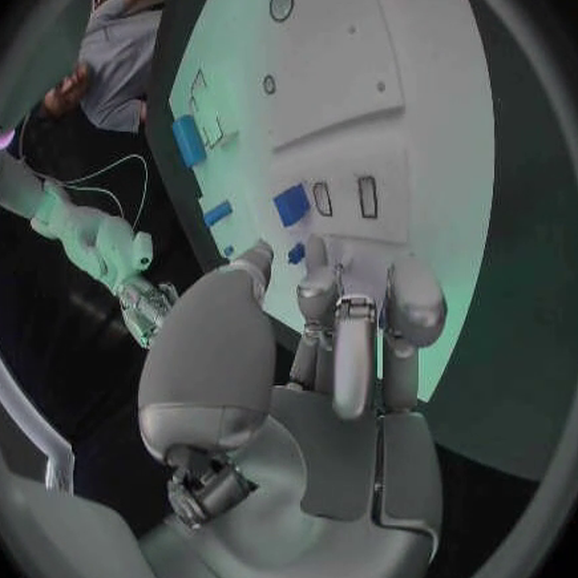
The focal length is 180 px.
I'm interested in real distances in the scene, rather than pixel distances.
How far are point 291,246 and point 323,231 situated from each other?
54mm

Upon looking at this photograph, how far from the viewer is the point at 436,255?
9.8cm

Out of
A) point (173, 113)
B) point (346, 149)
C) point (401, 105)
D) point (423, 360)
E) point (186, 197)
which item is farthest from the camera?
point (186, 197)

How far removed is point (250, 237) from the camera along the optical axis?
0.816 ft

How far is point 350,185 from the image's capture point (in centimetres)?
11.3

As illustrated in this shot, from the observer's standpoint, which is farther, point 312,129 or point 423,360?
point 423,360

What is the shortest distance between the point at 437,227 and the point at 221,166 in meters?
0.243

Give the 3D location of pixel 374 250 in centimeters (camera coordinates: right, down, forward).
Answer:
(6.7, -2.4, 13.3)

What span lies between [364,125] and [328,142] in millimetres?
29

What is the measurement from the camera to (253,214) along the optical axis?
0.709ft

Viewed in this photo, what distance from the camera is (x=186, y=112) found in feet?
0.627

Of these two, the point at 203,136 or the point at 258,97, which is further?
the point at 203,136

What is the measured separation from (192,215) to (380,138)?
0.469 meters

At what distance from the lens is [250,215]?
0.220 metres

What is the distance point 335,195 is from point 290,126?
0.180 feet

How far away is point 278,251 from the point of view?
222 millimetres

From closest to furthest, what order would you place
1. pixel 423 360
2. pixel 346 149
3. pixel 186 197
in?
1. pixel 346 149
2. pixel 423 360
3. pixel 186 197

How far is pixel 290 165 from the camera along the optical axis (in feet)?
0.459

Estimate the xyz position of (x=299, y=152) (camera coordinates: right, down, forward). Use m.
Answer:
(0.009, -0.088, 0.128)

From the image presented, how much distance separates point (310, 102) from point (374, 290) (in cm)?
13.2

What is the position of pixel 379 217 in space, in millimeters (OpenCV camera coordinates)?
(62, -39, 110)

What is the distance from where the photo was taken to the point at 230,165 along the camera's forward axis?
0.640 ft
